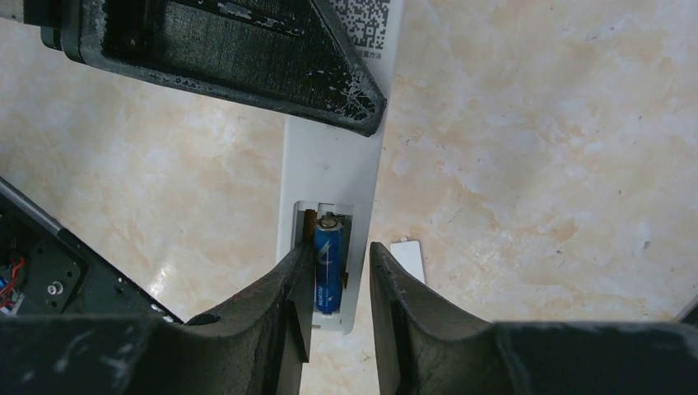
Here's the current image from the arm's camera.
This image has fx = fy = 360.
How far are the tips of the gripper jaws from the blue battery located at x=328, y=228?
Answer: The gap is 1.6 centimetres.
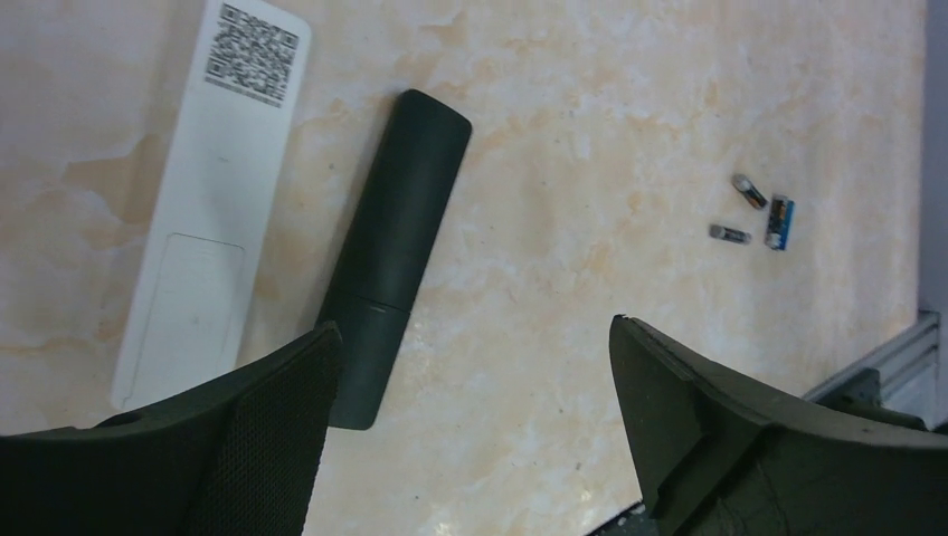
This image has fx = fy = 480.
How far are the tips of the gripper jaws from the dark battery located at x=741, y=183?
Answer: The gap is 30.5 centimetres.
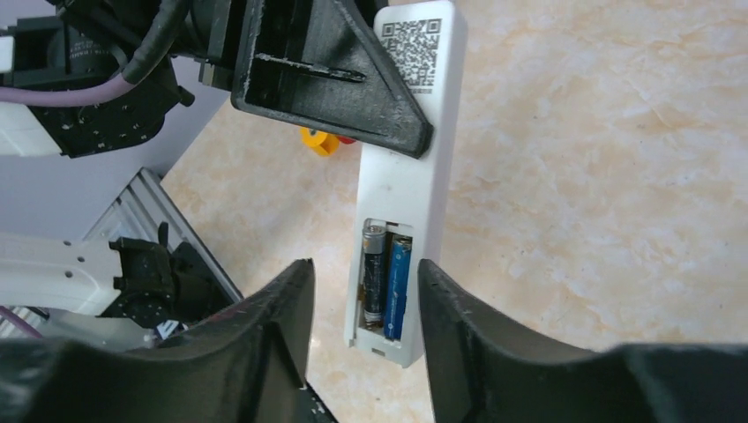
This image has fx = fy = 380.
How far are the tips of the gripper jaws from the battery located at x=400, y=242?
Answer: The gap is 1.9 centimetres.
